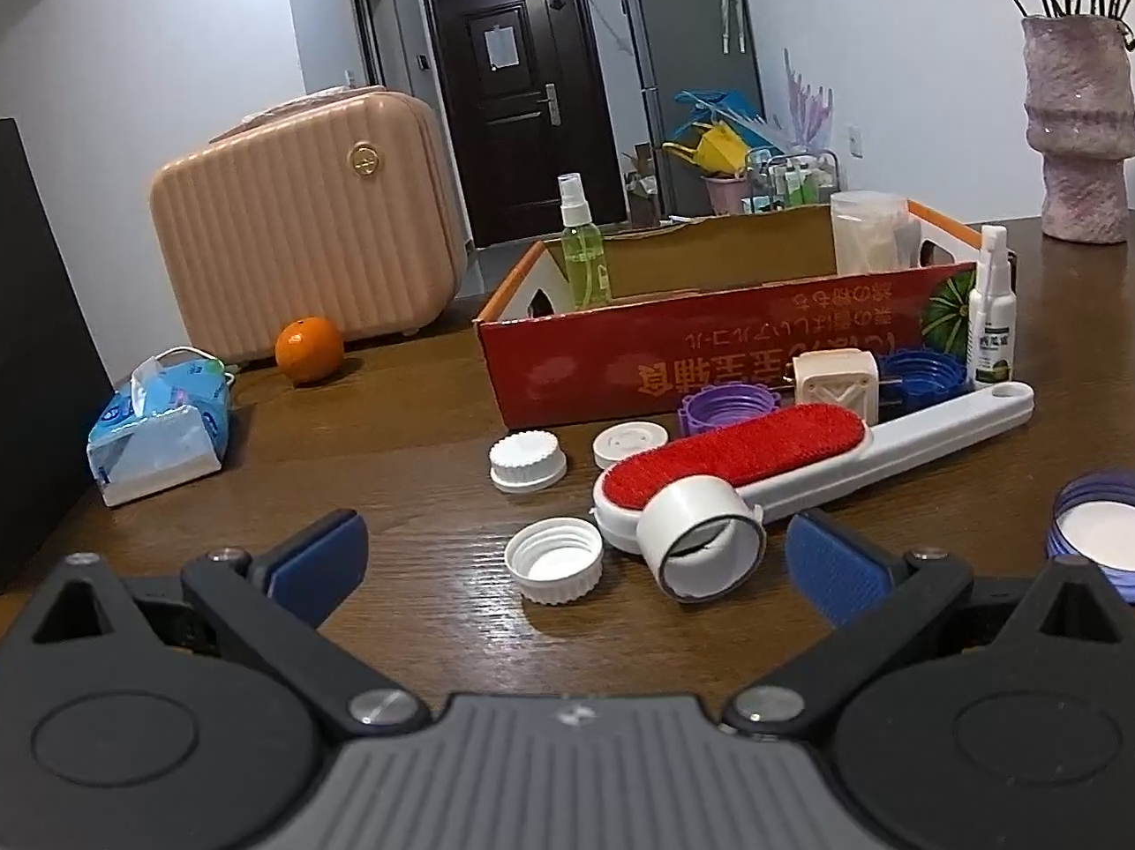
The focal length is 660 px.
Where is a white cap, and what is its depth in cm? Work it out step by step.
Position in the image: (554, 562)
Edge pixels: (512, 576), (603, 544)
Span in the image = √((603 − 512)² + (576 − 544)²) = 96 px
True span ≈ 3.9 cm
Depth = focal length × true span / span in the image = 660 × 3.9 / 96 = 26.8 cm
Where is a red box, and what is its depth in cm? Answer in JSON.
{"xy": [670, 353], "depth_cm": 37.1}
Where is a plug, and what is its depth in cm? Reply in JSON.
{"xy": [836, 383], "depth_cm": 30.9}
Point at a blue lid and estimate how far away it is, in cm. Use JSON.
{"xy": [1118, 545], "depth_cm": 18.9}
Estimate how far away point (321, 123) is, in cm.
54.4
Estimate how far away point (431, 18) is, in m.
4.390
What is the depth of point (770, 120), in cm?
280.0
